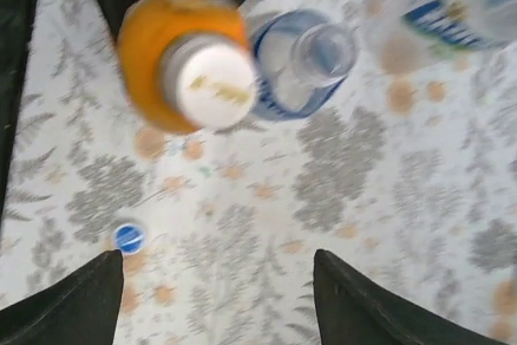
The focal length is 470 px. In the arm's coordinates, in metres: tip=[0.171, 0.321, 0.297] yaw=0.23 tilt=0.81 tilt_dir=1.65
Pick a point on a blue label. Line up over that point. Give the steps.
Blue label: pixel (130, 236)
Spot straight below the gripper: (172, 199)
Error right in the picture ~ -0.037 m
Error up in the picture ~ -0.032 m
Picture right, in the arm's axes = (cos(yaw), sin(yaw)) = (cos(0.23), sin(0.23)) = (0.974, 0.228)
Picture up, in the arm's axes = (-sin(yaw), cos(yaw)) = (-0.228, 0.974)
Move = error right * picture right + error up * picture up = -0.037 * (0.974, 0.228) + (-0.032) * (-0.228, 0.974) = (-0.029, -0.040) m
New position = tip + move = (0.171, 0.321) + (-0.029, -0.040) = (0.142, 0.281) m
Distance to move = sqrt((-0.029)**2 + (-0.040)**2) = 0.049 m
Lined up before the move (within 0.02 m)? 0.049 >= 0.02, so no
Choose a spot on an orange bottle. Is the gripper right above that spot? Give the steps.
Orange bottle: pixel (182, 47)
Spot straight below the gripper: (172, 199)
Error right in the picture ~ -0.009 m (measured parallel to the ground, though from here the point appears right of the landing spot)
Error up in the picture ~ 0.072 m
Picture right, in the arm's axes = (cos(yaw), sin(yaw)) = (cos(0.23), sin(0.23)) = (0.974, 0.228)
Picture up, in the arm's axes = (-sin(yaw), cos(yaw)) = (-0.228, 0.974)
Move = error right * picture right + error up * picture up = -0.009 * (0.974, 0.228) + 0.072 * (-0.228, 0.974) = (-0.025, 0.068) m
New position = tip + move = (0.171, 0.321) + (-0.025, 0.068) = (0.146, 0.389) m
Distance to move = sqrt((-0.025)**2 + 0.068**2) = 0.072 m
Lined up (within 0.02 m)? 0.072 >= 0.02, so no
